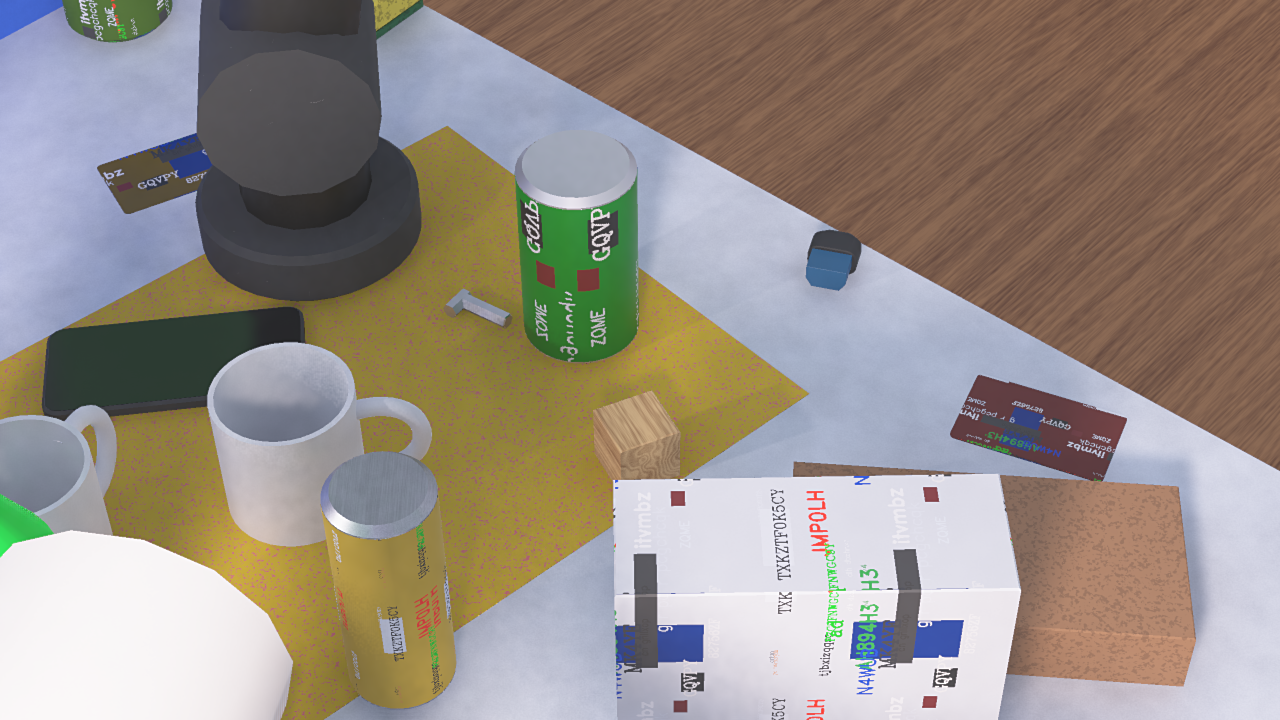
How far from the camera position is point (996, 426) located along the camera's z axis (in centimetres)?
117.7

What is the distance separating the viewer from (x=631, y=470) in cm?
113.2

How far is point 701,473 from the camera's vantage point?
1155 millimetres

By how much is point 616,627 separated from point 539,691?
208 mm

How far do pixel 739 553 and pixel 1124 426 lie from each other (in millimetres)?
393

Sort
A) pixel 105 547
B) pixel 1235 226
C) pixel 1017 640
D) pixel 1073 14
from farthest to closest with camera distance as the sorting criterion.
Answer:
1. pixel 1073 14
2. pixel 1235 226
3. pixel 1017 640
4. pixel 105 547

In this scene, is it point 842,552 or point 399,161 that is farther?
point 399,161

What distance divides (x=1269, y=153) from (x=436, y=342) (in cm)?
140.3

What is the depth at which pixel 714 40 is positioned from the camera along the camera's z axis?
2.52 meters

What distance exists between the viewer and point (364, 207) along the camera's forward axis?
126.2 centimetres

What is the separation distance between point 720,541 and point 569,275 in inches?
13.08

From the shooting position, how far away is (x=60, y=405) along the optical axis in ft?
3.88

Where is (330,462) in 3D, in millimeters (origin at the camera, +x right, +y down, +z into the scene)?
(-157, 52, 1089)

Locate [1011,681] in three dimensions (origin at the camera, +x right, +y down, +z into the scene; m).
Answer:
(0.182, 0.158, 1.054)

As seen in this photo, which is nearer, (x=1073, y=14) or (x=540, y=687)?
(x=540, y=687)

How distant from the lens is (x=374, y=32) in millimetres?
1230

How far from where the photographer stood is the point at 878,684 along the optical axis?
884mm

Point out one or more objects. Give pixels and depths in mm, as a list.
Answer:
- mug (287,410): 1150 mm
- card (1039,427): 1177 mm
